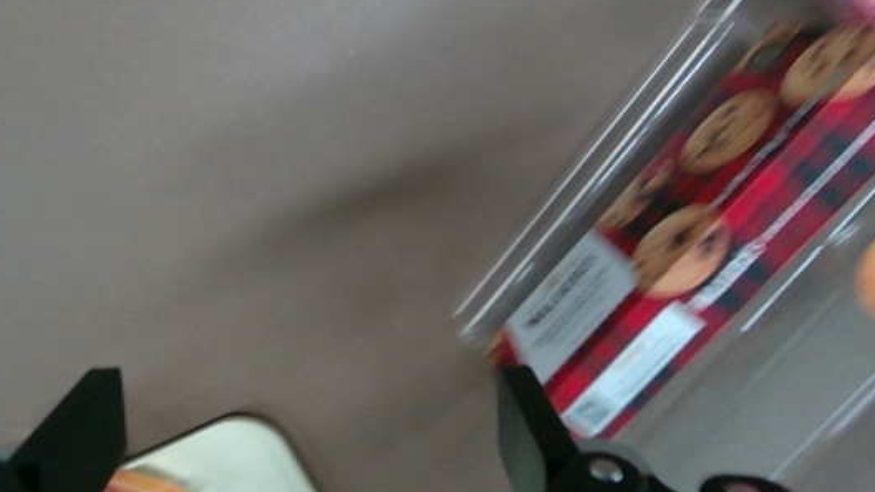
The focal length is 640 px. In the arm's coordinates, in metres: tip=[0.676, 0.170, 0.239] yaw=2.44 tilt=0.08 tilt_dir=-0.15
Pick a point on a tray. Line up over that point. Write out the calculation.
Tray: at (242, 491)
Where the gripper would land: (368, 173)
Offset right in the image ≈ -0.090 m
Offset up in the image ≈ -0.221 m
Image right, in the arm's axes = (cos(yaw), sin(yaw)) = (cos(2.44), sin(2.44)) = (-0.764, 0.645)
Image up, in the arm's axes = (-sin(yaw), cos(yaw)) = (-0.645, -0.764)
Move = offset right × image right + offset up × image up = -0.090 × (-0.764, 0.645) + (-0.221) × (-0.645, -0.764) = (0.211, 0.111) m
New position = tip + move = (0.676, 0.170) + (0.211, 0.111) = (0.887, 0.281) m
Length of the move = √(0.211² + 0.111²) = 0.238 m
Lined up before moving (within 0.02 m)? 0.238 ≥ 0.02, so no
